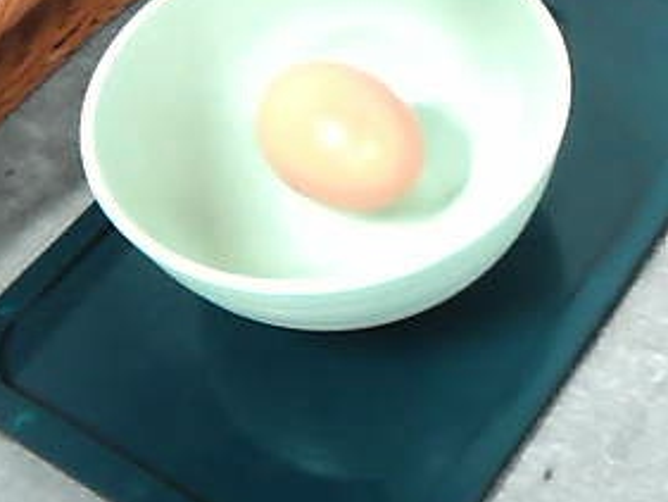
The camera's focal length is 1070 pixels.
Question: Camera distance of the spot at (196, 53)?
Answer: Roughly 33.9 cm

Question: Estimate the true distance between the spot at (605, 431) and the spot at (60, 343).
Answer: Roughly 16.8 cm

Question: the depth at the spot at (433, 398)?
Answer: Roughly 30.9 cm

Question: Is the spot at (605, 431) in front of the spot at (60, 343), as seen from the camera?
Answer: Yes

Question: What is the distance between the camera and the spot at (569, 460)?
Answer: Roughly 29.3 cm

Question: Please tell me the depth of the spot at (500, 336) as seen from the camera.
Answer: Roughly 31.6 cm

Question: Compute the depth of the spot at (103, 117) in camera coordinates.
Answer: Roughly 31.2 cm

